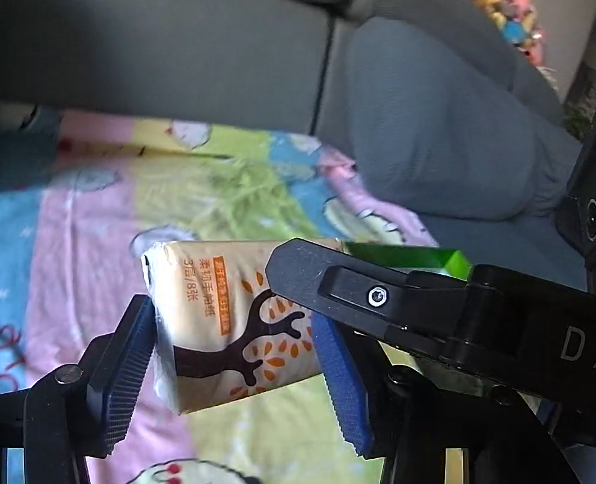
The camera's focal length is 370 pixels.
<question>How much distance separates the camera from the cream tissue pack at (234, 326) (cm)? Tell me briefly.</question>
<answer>Maybe 11 cm.</answer>
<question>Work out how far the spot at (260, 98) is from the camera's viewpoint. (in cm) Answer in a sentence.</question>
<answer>The camera is 63 cm from the spot at (260, 98).</answer>
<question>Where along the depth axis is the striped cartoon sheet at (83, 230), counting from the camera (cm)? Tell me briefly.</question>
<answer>Somewhere near 35 cm.</answer>
